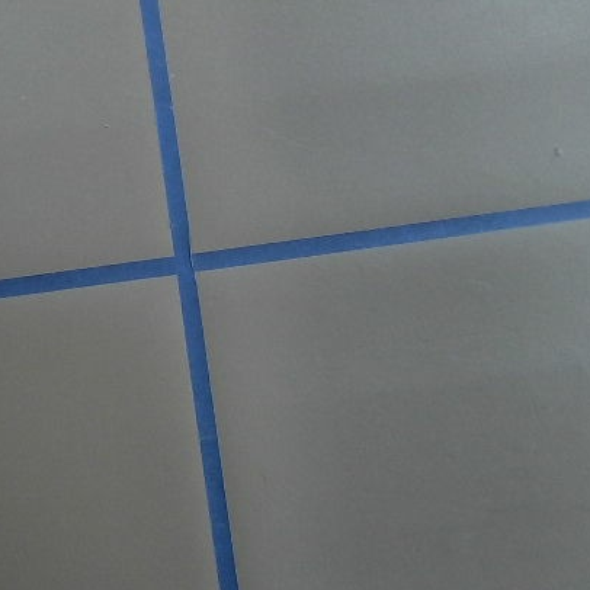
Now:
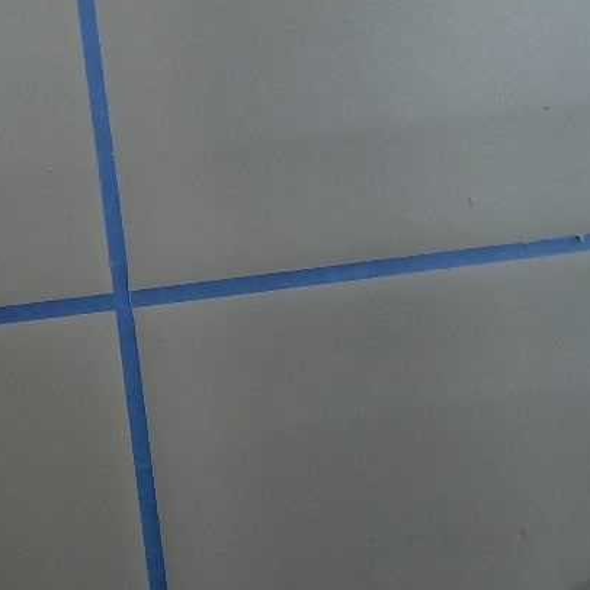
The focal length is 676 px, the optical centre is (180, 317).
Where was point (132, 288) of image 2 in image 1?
[195, 251]
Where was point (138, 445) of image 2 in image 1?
[203, 416]
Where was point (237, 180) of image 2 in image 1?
[305, 134]
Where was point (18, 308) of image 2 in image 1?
[74, 273]
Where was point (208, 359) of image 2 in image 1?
[275, 325]
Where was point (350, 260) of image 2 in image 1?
[427, 219]
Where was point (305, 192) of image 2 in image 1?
[378, 146]
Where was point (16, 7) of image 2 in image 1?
out of view
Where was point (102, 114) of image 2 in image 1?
[160, 65]
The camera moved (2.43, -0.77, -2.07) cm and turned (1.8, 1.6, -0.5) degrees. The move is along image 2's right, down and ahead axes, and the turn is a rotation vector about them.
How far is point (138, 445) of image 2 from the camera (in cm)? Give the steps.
In image 1: (203, 416)
Lens distortion: small
Corrected for the turn = (203, 416) rotated by (-1.8, -1.6, 0.5) degrees = (183, 438)
Parallax in x = 183 - 138 = 45 px
Pixels from centre = 183 - 180 = 3 px
Depth = (focal length * move right - pixels from centre * move ahead) / parallax = (676 * 2.43 - 3 * (-2.07)) / 45 = (1642.68 - (-6.21)) / 45 = 1648.89 / 45 = 36.6 cm
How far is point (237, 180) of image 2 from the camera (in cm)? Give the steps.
In image 1: (305, 134)
Lens distortion: small
Corrected for the turn = (305, 134) rotated by (-1.8, -1.6, 0.5) degrees = (286, 158)
Parallax in x = 286 - 237 = 49 px
Pixels from centre = 286 - 180 = 106 px
Depth = (focal length * move right - pixels from centre * move ahead) / parallax = (676 * 2.43 - 106 * (-2.07)) / 49 = (1642.68 - (-219.42)) / 49 = 1862.1 / 49 = 38.0 cm
